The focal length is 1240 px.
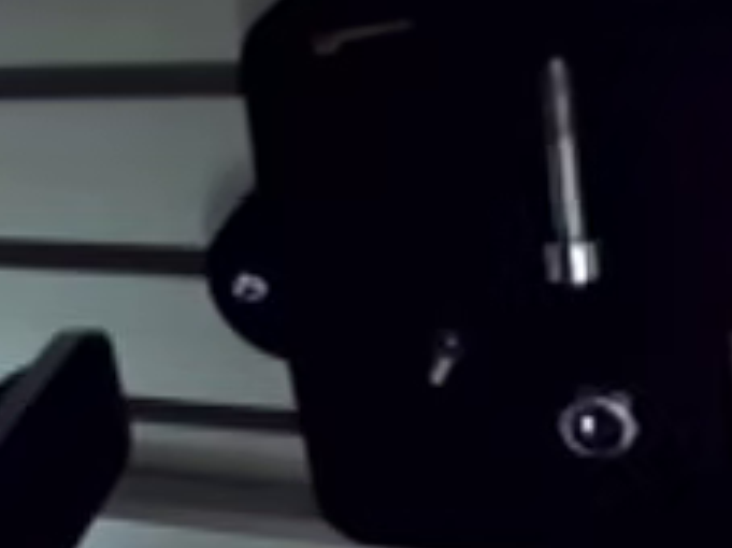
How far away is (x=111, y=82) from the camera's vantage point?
303mm

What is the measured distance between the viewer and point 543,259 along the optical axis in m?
0.276

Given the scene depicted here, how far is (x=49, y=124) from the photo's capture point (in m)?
0.310

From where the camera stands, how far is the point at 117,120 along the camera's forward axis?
30.4cm

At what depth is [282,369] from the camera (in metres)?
0.330

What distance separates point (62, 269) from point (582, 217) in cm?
14.9

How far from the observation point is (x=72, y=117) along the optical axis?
1.006ft

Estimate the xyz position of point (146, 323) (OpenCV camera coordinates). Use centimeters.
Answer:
(-6.0, 1.4, 33.5)

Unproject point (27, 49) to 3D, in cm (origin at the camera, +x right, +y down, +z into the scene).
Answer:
(-8.7, -5.4, 30.0)

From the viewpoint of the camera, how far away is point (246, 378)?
13.20 inches

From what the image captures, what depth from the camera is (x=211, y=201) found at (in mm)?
309

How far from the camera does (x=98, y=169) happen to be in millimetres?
313

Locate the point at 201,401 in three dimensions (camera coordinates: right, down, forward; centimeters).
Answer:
(-4.8, 3.6, 35.3)
